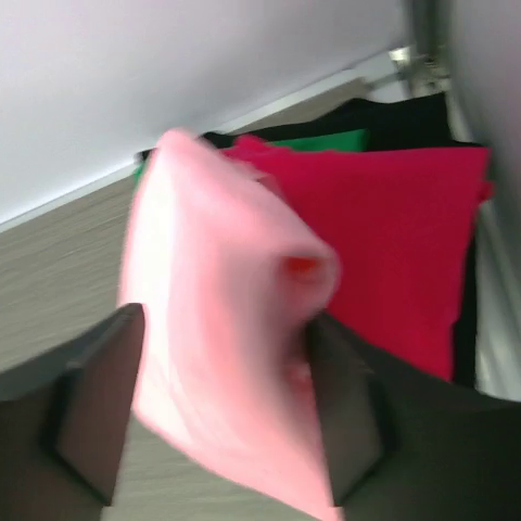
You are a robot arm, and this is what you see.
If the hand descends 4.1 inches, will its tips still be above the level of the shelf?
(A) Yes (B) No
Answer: (A) Yes
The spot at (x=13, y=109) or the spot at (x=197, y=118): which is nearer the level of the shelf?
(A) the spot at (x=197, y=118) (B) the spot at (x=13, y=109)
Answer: (A) the spot at (x=197, y=118)
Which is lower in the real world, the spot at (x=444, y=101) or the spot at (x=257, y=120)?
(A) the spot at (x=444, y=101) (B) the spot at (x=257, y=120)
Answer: (B) the spot at (x=257, y=120)
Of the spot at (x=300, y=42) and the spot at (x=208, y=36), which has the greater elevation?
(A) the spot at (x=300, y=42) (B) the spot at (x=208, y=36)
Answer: (B) the spot at (x=208, y=36)
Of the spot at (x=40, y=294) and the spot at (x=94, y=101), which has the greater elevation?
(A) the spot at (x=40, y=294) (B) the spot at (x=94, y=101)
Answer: (B) the spot at (x=94, y=101)
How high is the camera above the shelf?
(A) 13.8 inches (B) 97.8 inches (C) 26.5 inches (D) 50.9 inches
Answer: (A) 13.8 inches
